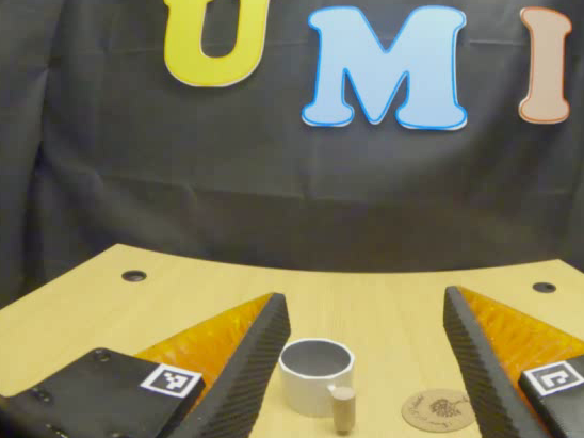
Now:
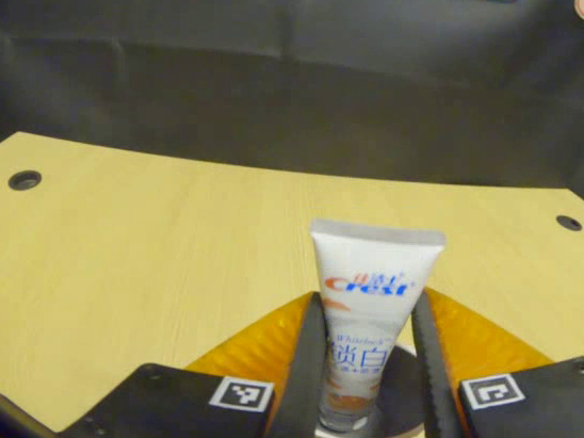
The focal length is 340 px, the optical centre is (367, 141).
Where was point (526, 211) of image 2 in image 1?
[506, 284]
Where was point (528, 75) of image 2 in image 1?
[493, 179]
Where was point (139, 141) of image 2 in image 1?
[210, 254]
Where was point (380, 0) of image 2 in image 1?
[365, 148]
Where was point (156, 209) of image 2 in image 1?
[223, 296]
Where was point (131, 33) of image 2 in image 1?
[197, 181]
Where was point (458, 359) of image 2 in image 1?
on the gripper
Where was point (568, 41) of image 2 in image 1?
[523, 142]
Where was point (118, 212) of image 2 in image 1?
[199, 297]
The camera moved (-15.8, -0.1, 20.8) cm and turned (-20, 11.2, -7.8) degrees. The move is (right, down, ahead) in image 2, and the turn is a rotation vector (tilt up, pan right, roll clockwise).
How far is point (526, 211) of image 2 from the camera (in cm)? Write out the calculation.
Same point in image 1: (506, 284)
Lens distortion: too large to triangulate
Depth ≈ 56.5 cm
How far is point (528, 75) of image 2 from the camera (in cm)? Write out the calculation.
Same point in image 1: (493, 179)
Lens distortion: too large to triangulate
Depth ≈ 58.2 cm
